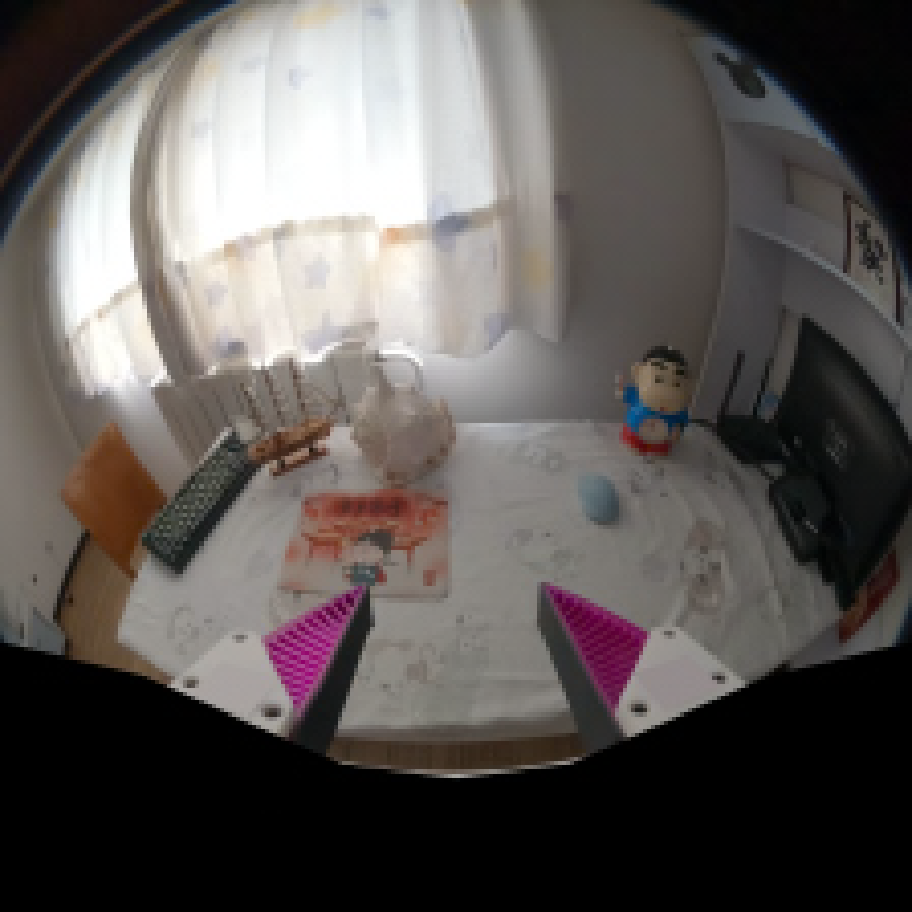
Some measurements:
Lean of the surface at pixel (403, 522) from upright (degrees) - 87 deg
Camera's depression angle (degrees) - 42 deg
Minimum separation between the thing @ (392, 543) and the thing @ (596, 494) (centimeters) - 22.8 cm
